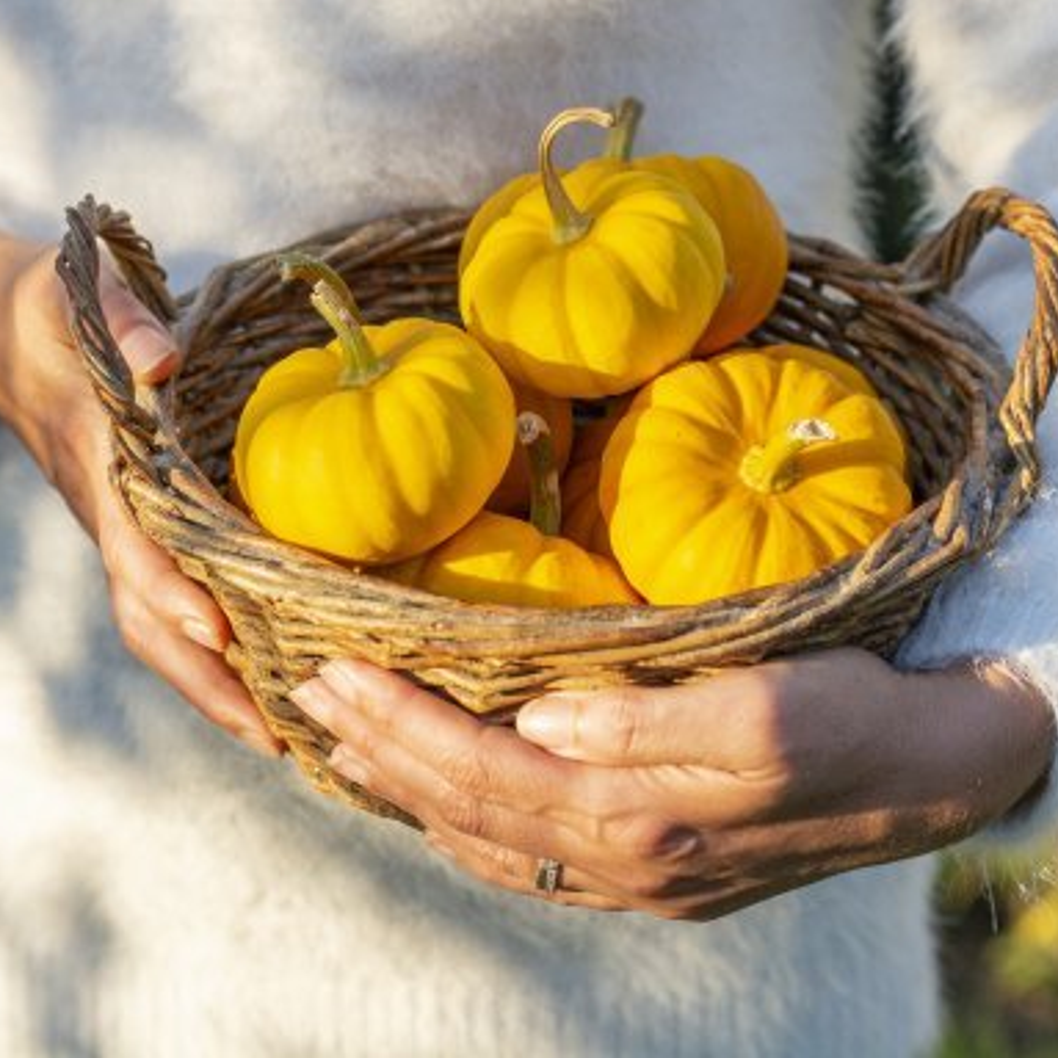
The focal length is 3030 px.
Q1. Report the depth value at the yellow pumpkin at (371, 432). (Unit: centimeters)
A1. 77.7 centimeters.

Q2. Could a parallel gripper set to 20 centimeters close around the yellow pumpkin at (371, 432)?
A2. Yes.

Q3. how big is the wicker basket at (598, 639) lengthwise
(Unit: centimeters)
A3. 23.4 centimeters.

